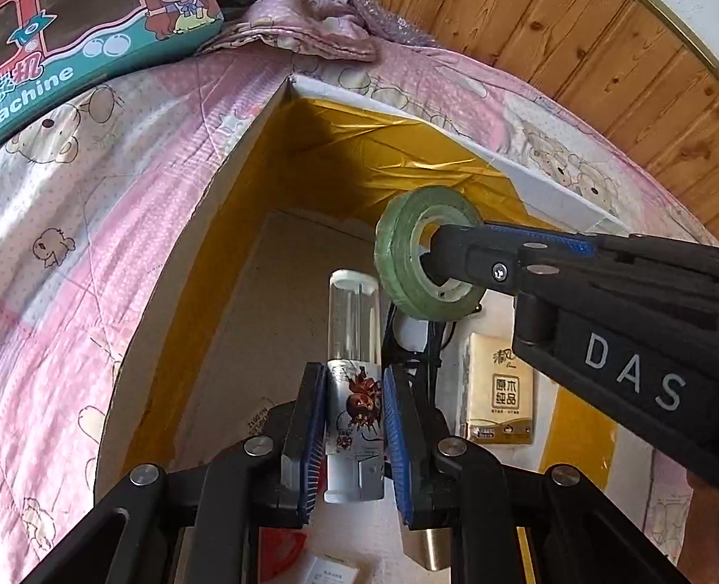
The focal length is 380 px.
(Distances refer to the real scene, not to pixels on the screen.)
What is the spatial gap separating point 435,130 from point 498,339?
5.71 inches

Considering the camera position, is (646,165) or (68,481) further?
(646,165)

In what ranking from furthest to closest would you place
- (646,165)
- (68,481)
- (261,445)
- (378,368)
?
(646,165)
(68,481)
(378,368)
(261,445)

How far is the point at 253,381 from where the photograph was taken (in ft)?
0.702

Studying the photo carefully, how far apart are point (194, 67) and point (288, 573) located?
15.06 inches

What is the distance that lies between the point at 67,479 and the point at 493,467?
0.243 meters

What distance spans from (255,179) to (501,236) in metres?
0.123

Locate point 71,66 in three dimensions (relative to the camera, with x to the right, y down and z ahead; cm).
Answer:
(-22.6, -17.4, 18.8)

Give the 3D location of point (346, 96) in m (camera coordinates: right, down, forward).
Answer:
(-0.006, -0.091, 0.159)

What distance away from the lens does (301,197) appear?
23.7 centimetres

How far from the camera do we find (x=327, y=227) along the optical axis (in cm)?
25.6

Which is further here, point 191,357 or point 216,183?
point 191,357

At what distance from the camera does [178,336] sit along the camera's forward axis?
14.2 cm

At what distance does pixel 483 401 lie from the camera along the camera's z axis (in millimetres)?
221

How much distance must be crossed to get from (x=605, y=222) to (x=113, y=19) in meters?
0.395

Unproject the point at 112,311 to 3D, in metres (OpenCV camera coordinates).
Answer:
(-0.162, 0.015, 0.208)

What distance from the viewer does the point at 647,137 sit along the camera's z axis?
1.226 ft

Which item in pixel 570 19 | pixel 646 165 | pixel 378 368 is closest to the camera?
pixel 378 368

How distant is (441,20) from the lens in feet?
1.191

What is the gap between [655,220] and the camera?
1.330ft

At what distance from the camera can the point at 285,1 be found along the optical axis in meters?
0.283

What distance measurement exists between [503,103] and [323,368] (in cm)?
40.9

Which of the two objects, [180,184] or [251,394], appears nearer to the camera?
[251,394]
